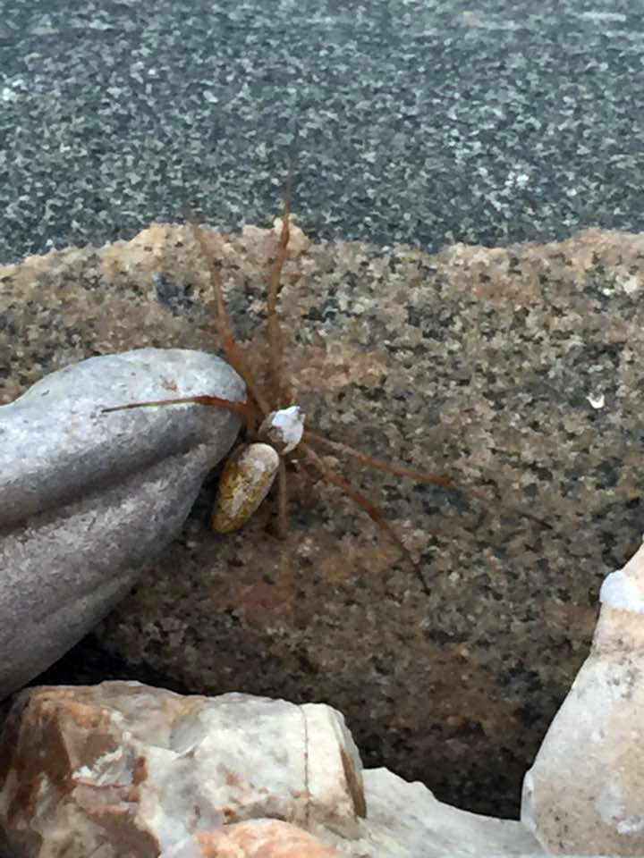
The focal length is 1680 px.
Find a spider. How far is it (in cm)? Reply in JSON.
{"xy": [284, 424], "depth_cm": 28.5}
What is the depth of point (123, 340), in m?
0.290
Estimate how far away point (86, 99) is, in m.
0.305
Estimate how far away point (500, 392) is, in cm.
29.2
